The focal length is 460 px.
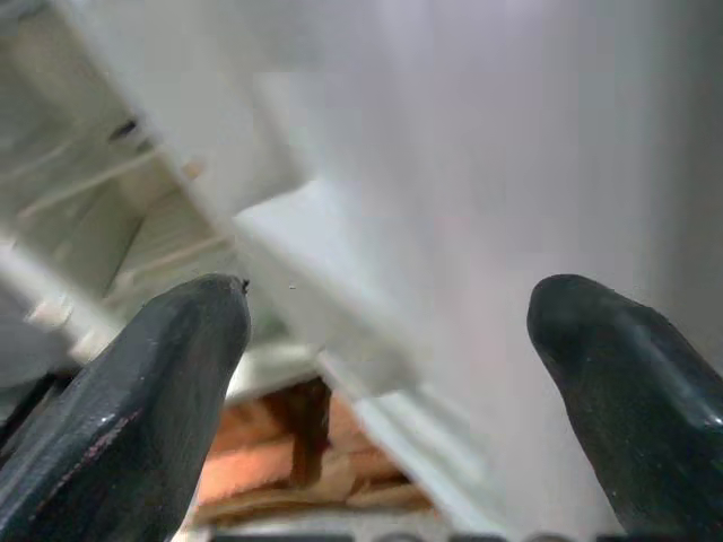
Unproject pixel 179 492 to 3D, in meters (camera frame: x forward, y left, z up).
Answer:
(0.070, 0.029, -0.035)

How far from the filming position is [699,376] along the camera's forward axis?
6.2cm

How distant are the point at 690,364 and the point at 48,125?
0.983 m

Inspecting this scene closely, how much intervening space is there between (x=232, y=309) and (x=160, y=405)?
0.030 m

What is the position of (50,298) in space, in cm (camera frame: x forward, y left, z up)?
(66.3, 46.4, -4.3)

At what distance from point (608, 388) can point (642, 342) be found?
1.1 centimetres

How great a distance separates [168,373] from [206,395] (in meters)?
0.016

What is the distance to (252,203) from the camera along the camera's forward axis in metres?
0.438

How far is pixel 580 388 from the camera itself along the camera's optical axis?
0.084 meters

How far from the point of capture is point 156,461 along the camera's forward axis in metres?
0.063

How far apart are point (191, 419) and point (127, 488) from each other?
0.015 metres

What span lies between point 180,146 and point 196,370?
373 millimetres

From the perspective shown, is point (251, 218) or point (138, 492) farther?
point (251, 218)

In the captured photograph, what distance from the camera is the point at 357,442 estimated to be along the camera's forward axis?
30.63 inches

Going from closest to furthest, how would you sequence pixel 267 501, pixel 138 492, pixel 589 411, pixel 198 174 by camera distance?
pixel 138 492 → pixel 589 411 → pixel 198 174 → pixel 267 501

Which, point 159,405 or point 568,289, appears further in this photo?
point 568,289

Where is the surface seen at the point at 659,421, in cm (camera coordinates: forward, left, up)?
(6.4, -4.0, -2.1)

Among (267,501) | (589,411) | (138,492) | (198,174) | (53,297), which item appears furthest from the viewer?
(267,501)

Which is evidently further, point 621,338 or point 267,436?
point 267,436

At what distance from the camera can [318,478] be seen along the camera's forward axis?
89.7 centimetres

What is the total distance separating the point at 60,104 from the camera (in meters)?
0.829

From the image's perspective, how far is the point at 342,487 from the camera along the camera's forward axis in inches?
33.63

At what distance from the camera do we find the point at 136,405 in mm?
58
